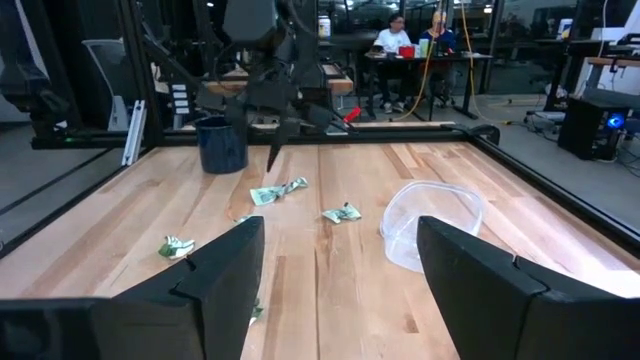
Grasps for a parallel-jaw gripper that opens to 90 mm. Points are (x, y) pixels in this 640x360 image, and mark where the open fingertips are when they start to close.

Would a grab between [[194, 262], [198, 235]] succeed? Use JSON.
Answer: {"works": false, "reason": "slips"}

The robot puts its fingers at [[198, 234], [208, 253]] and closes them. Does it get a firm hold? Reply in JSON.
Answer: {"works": false, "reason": "misses"}

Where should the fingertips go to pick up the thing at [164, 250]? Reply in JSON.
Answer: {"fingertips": [[169, 269], [182, 236]]}

